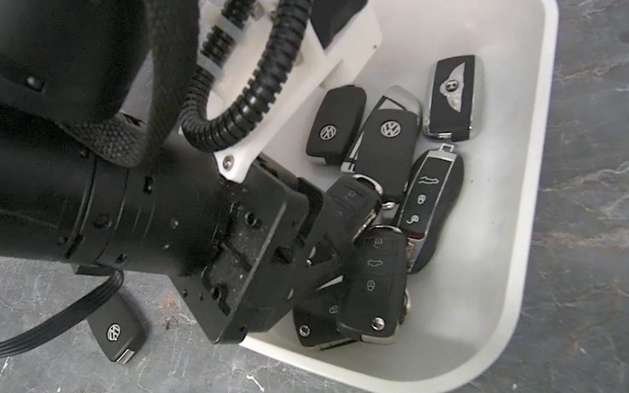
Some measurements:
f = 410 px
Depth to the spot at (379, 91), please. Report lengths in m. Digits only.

0.341

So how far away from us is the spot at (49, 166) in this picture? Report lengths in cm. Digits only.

10.7

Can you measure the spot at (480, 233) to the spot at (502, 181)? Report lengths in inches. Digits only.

1.3

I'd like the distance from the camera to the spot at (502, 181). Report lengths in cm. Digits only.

27.5

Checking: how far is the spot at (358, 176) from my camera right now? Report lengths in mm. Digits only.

271

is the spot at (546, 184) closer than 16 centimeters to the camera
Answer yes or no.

No.

